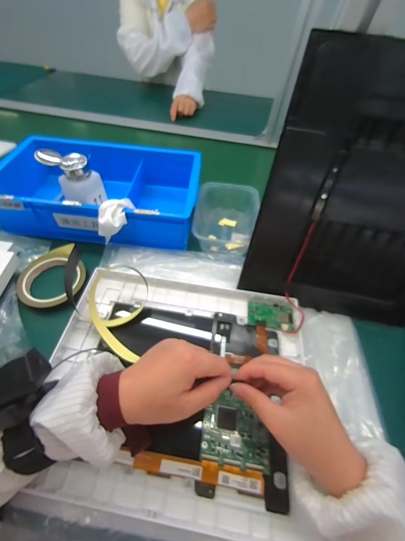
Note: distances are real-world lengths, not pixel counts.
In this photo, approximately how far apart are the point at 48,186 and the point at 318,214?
52.2 centimetres

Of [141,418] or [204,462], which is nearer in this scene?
[141,418]

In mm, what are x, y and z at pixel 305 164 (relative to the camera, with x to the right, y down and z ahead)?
(110, -115, 267)

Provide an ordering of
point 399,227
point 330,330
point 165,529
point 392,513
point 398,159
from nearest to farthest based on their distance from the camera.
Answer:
point 392,513
point 165,529
point 398,159
point 399,227
point 330,330

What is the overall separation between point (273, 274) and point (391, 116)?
200mm

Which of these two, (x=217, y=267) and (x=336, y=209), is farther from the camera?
(x=217, y=267)

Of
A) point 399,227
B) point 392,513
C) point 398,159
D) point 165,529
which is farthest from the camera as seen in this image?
point 399,227

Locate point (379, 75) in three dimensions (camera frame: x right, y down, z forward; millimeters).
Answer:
(156, -172, 222)

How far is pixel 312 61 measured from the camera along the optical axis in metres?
0.221

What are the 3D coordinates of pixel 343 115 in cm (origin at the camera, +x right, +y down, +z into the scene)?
(13.5, -14.9, 23.9)

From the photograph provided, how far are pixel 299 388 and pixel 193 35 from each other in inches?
42.20

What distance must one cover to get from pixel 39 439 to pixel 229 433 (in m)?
0.177

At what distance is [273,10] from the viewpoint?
1.260 meters

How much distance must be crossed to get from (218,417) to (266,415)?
7.6 centimetres

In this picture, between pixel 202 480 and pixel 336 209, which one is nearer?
pixel 202 480

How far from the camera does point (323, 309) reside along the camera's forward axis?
1.210 ft

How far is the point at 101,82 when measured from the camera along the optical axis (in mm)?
1004

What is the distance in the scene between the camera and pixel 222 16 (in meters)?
1.274

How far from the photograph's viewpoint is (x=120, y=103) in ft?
3.394

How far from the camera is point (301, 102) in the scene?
9.39 inches

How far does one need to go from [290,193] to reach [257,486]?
30.3 cm

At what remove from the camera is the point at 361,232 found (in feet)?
1.000

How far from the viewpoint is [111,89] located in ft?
3.334
